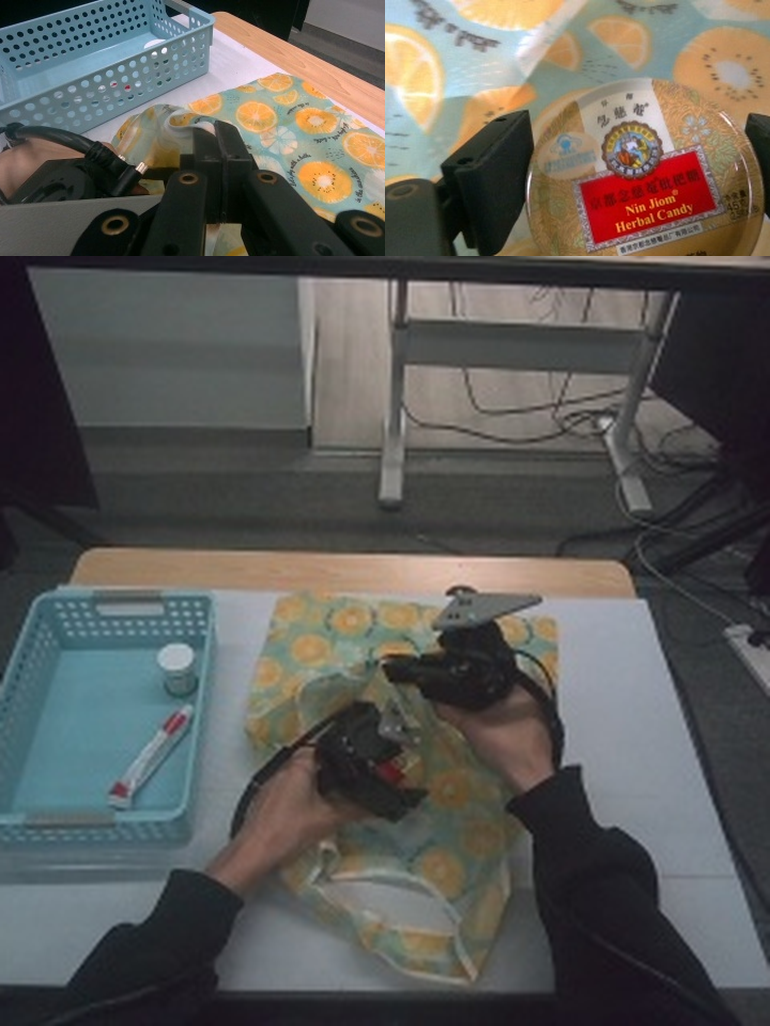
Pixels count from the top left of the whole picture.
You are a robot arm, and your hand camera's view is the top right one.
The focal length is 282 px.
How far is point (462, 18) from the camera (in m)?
0.143
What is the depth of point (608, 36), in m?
0.131
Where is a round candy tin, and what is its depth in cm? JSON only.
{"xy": [644, 199], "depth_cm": 7.3}
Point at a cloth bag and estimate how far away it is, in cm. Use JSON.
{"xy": [759, 71], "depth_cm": 11.8}
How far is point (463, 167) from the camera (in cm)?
6.3
